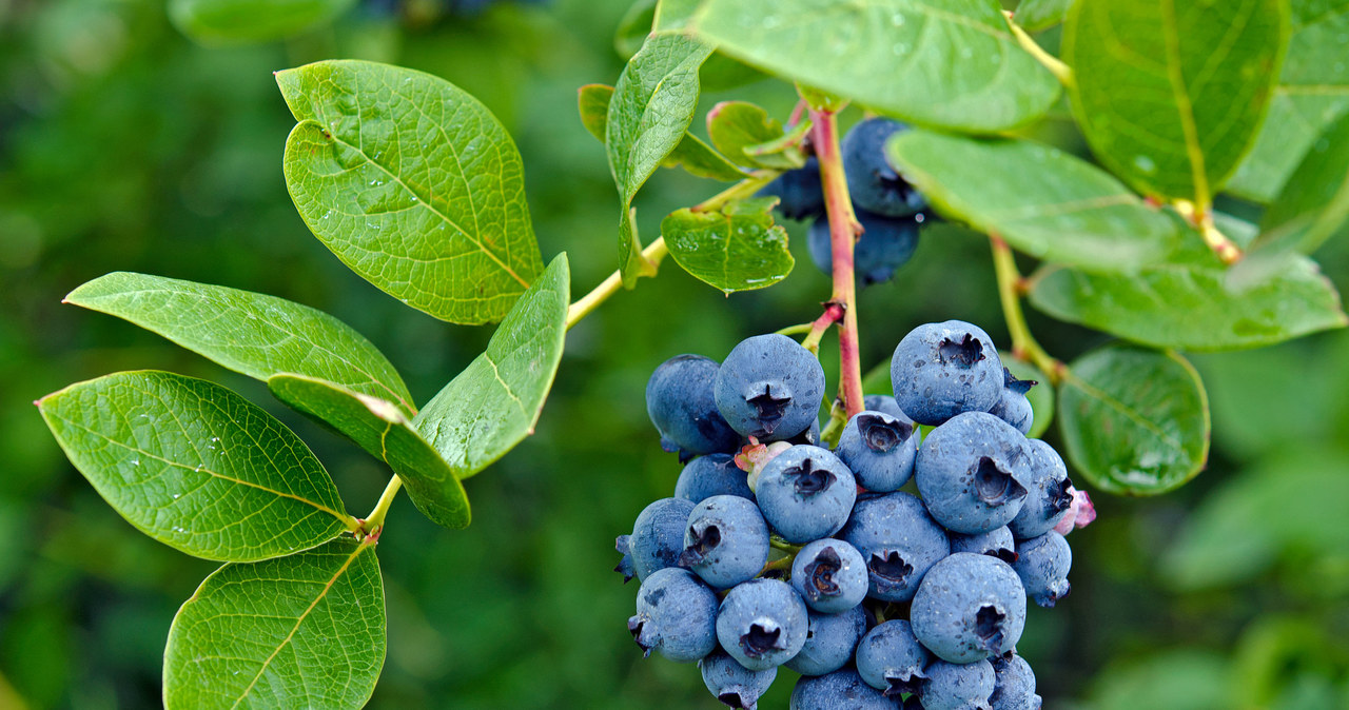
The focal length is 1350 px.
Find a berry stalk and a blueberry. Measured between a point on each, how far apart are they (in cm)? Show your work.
Berry stalk: at (841, 252), depth ≈ 17.7 cm
Blueberry: at (974, 473), depth ≈ 15.3 cm
Offset in the image plane ≈ 3.0 cm
Depth offset = 17.7 − 15.3 = 2.4 cm
Distance = √(offset in the image plane² + depth offset²) = √(3.0² + 2.4²) = 3.8 cm
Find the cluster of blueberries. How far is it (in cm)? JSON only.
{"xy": [868, 203], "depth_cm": 21.0}
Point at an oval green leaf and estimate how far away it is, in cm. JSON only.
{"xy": [249, 332], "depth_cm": 16.1}
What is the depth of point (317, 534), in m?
0.172
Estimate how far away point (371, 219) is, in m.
0.176
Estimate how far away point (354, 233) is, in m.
0.175
